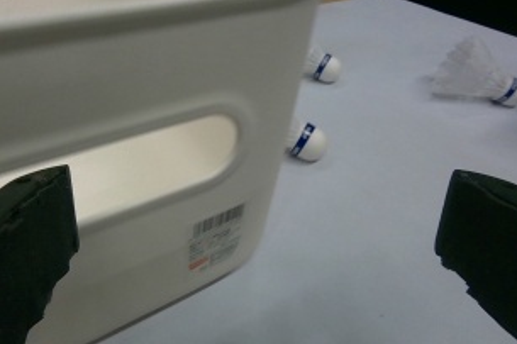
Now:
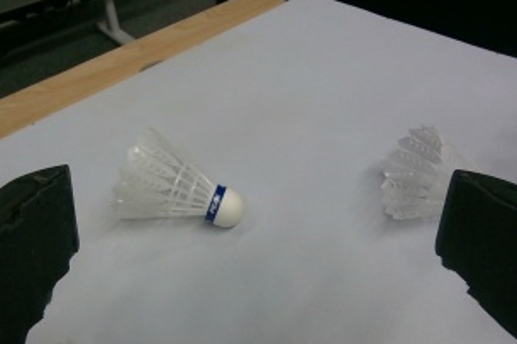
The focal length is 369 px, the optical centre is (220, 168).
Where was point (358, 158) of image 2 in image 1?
[414, 71]
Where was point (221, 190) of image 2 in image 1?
[328, 54]
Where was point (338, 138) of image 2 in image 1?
[401, 61]
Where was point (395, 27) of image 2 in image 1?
[450, 19]
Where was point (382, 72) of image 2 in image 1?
[436, 38]
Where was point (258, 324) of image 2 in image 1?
[347, 117]
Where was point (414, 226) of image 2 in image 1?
[449, 101]
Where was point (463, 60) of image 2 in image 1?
[500, 41]
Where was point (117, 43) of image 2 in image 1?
hidden
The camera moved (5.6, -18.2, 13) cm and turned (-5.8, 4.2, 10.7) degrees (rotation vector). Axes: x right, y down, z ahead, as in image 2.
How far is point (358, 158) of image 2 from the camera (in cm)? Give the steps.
Match in image 1: (414, 71)
Lens distortion: small
With the camera's turn undone = (414, 71) rotated by (5.8, -4.2, -10.7) degrees = (363, 2)
Parallax in y = 2 - 158 = -156 px
Pixels from centre = 2 - 168 = -166 px
Depth = (focal length * move down - pixels from centre * move ahead) / parallax = (369 * (-18.2) - (-166) * 13) / (-156) = (-6715.8 - (-2158)) / (-156) = -4557.8 / (-156) = 29.2 cm
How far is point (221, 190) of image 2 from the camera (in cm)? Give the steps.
Match in image 1: (328, 54)
Lens distortion: small
With the camera's turn undone = (328, 54) rotated by (5.8, -4.2, -10.7) degrees = (276, -2)
Parallax in y = -2 - 190 = -192 px
Pixels from centre = -2 - 168 = -170 px
Depth = (focal length * move down - pixels from centre * move ahead) / parallax = (369 * (-18.2) - (-170) * 13) / (-192) = (-6715.8 - (-2210)) / (-192) = -4505.8 / (-192) = 23.5 cm
